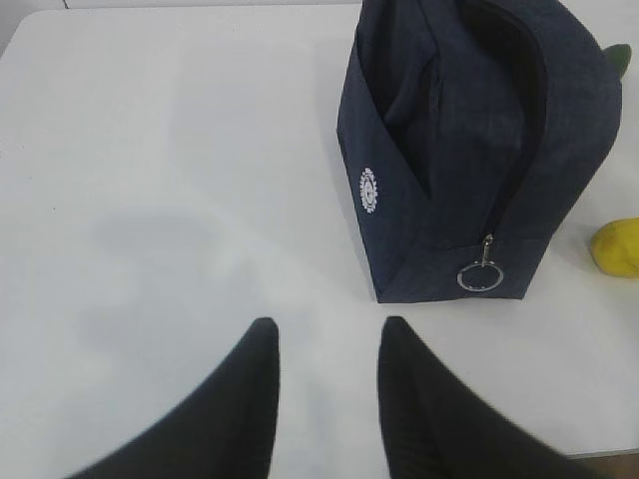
Taking x to grow rightward, would the offset dx = x_object - x_centre for the bag at pixel 480,109 be positive or negative?
Positive
Turned upside down by a half turn, would the image show the bag at pixel 480,109 in its left half?
Yes
If you stood behind the camera looking the way it points, which hand would be on the side of the lemon: right or left?
Right
From the wrist camera's view, on which side of the gripper, left or right, could another object sit while sharing the lemon's side?
Right
